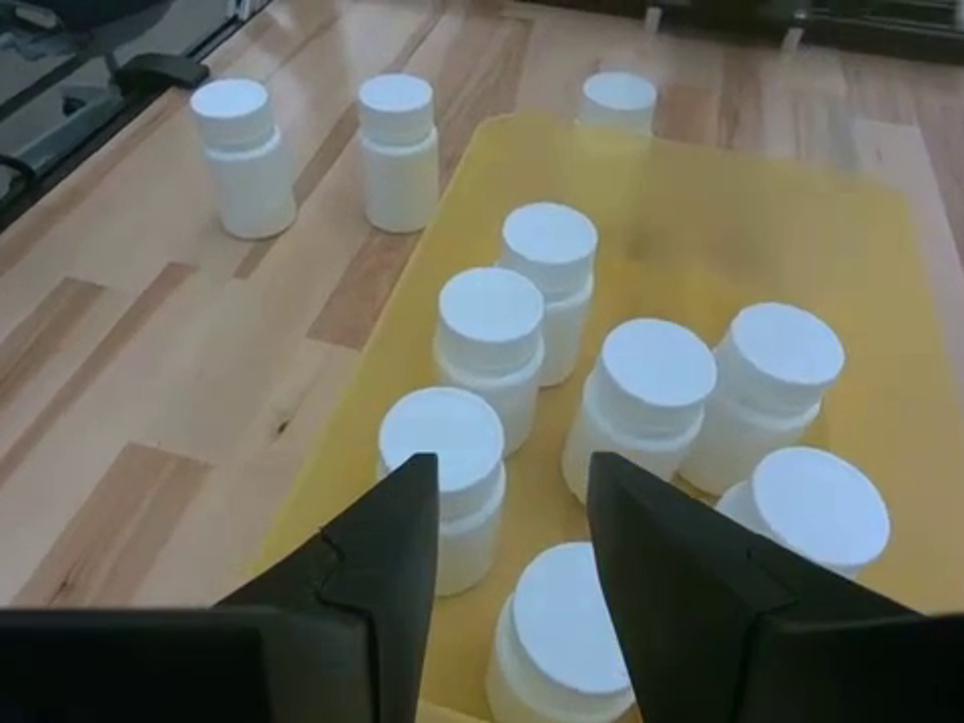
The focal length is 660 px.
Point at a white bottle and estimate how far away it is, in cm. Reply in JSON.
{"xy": [246, 157], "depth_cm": 30.9}
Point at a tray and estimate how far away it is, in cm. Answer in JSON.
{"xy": [734, 229], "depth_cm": 31.3}
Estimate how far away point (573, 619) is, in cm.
15.2
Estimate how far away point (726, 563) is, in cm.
6.7
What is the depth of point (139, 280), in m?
0.323
